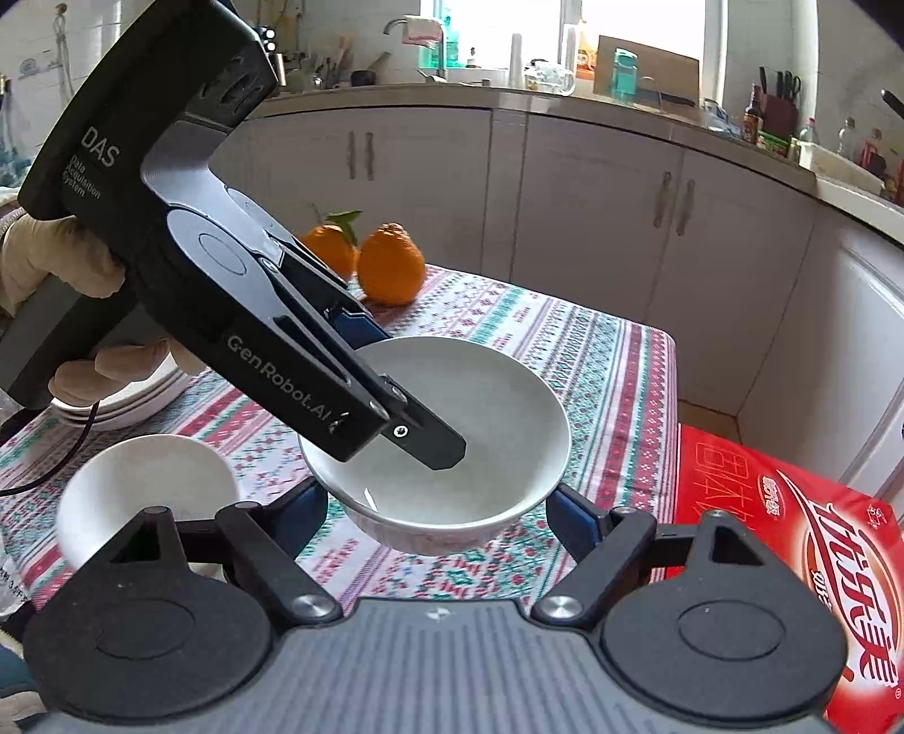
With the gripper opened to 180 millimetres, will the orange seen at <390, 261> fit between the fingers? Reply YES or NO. YES.
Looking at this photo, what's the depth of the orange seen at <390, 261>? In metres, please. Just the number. 0.445
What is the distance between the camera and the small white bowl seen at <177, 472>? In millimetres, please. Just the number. 224
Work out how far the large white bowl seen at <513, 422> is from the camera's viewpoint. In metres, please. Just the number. 0.182
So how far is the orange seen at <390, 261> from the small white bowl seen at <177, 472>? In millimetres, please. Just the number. 313
